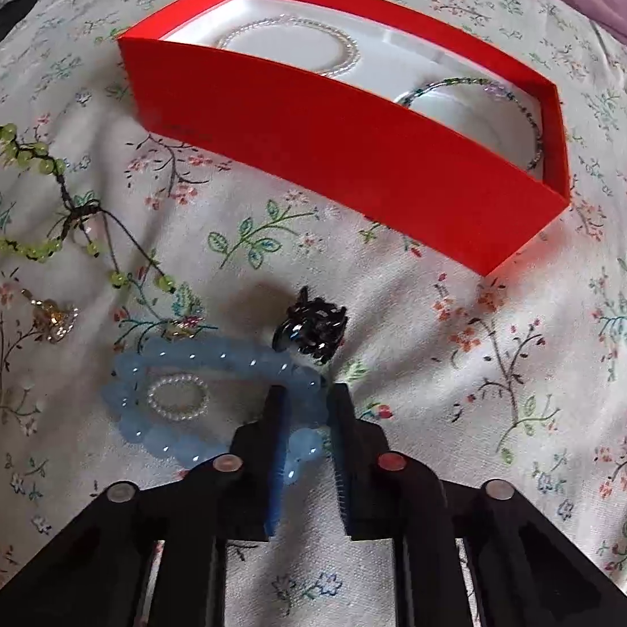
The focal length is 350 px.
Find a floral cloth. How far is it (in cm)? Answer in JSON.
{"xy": [597, 375], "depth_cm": 12.1}
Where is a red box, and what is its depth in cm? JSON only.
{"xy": [341, 141], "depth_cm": 10.8}
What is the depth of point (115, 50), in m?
0.161
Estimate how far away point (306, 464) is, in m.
0.108
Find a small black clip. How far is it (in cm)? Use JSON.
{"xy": [315, 323], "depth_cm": 11.0}
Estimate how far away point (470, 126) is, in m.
0.118
